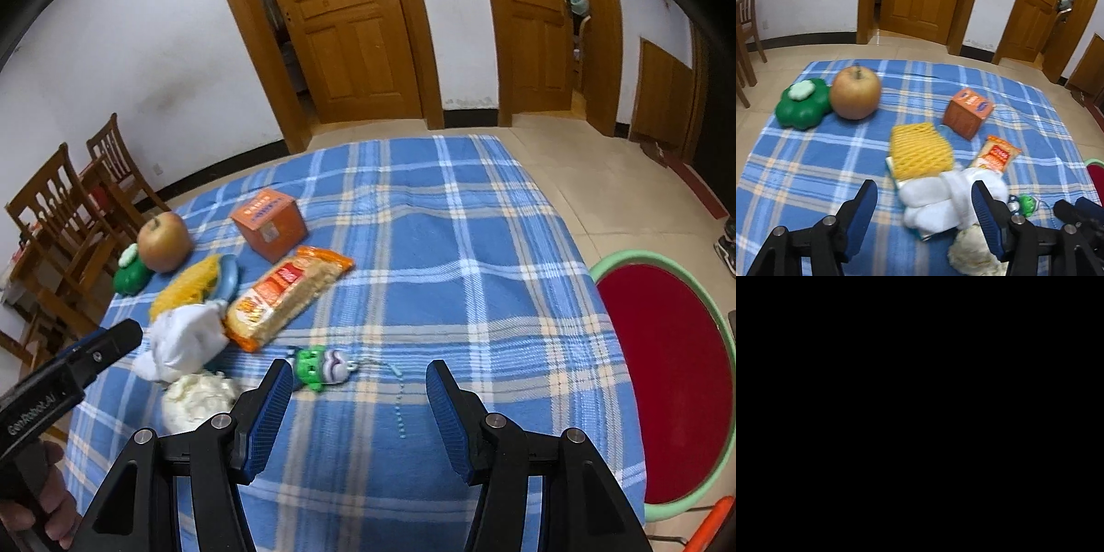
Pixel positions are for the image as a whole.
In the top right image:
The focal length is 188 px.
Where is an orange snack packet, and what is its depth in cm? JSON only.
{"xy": [996, 157], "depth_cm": 20.9}
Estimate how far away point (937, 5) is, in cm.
152.0
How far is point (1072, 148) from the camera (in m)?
0.29
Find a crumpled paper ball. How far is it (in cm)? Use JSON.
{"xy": [974, 258], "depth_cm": 12.0}
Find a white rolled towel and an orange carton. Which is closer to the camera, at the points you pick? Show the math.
White rolled towel: pixel (941, 201), depth ≈ 13.8 cm
Orange carton: pixel (968, 112), depth ≈ 22.1 cm
Compare the depths: 13.8 < 22.1
Answer: white rolled towel
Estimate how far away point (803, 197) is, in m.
0.16
